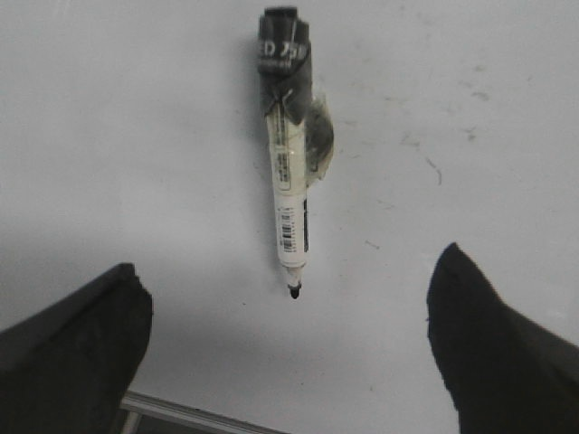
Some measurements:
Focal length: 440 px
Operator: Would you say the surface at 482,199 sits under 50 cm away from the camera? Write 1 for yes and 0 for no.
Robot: 1
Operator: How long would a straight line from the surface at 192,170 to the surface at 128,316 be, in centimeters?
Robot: 13.5
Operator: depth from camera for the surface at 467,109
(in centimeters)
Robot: 19.0
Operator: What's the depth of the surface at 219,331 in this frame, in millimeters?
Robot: 270
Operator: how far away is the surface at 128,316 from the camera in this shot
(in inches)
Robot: 3.9
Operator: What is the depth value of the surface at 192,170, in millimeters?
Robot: 227
